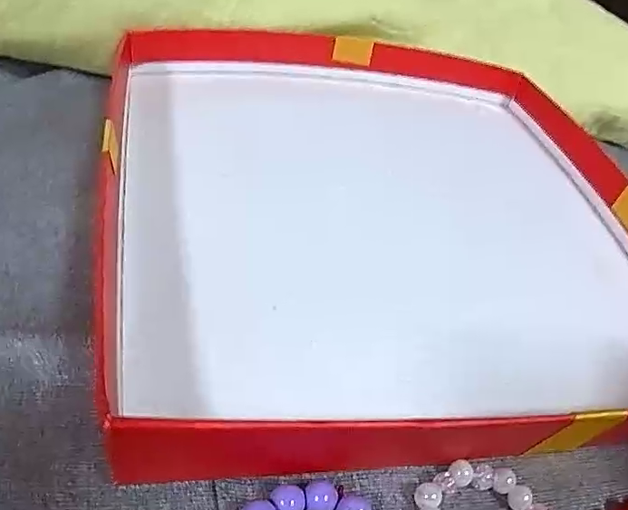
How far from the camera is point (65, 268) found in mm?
183

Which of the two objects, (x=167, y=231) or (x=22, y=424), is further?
(x=167, y=231)

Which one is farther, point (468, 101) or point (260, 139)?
point (468, 101)

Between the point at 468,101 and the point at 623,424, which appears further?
the point at 468,101

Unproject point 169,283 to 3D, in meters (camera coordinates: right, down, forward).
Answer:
(-0.048, 0.009, 0.180)

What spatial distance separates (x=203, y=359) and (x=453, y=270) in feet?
0.356

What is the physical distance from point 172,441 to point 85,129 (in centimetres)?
19.6

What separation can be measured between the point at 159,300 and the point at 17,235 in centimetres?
6.9

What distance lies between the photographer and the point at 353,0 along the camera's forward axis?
1.132 ft

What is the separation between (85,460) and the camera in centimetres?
13.0

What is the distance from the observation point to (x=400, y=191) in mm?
252

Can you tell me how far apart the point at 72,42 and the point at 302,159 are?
15.8 centimetres

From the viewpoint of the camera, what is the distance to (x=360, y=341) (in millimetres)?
178

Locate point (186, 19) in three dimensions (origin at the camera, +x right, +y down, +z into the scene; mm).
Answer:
(-66, -142, 302)

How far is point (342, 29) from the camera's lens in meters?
0.341

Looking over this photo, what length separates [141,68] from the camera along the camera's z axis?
0.307 meters

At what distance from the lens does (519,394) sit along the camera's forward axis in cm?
17.9

